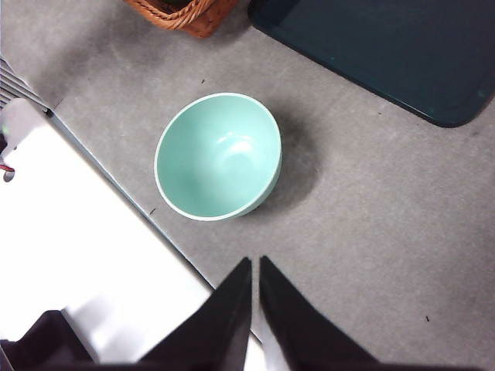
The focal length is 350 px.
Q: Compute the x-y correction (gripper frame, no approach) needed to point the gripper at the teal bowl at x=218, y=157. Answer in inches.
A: Move 1.4 inches to the left and 1.3 inches down.
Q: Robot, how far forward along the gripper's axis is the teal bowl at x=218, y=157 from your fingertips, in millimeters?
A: Approx. 242 millimeters.
